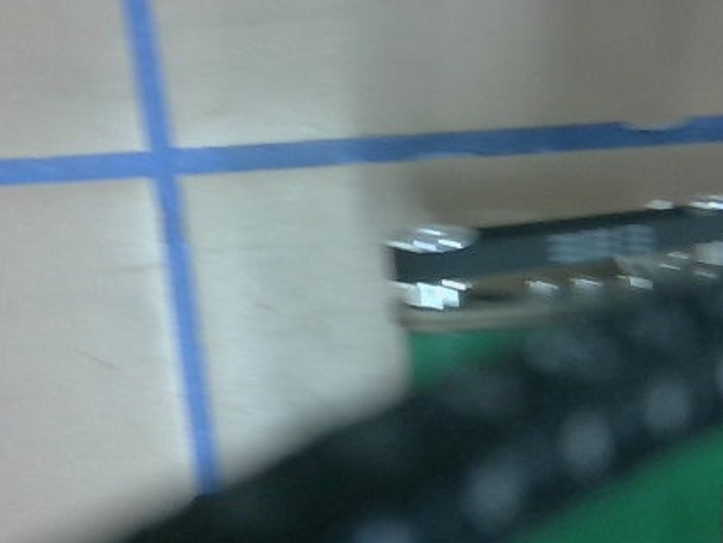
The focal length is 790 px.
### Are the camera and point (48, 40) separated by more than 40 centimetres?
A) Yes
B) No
B

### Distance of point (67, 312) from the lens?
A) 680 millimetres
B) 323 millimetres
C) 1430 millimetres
B

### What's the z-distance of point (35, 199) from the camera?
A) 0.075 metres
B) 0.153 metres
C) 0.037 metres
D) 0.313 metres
D

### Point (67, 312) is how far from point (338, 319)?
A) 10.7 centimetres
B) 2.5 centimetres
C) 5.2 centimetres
A

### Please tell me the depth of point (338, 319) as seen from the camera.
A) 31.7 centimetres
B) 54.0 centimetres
A

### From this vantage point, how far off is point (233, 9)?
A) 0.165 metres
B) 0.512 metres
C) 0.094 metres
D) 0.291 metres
D

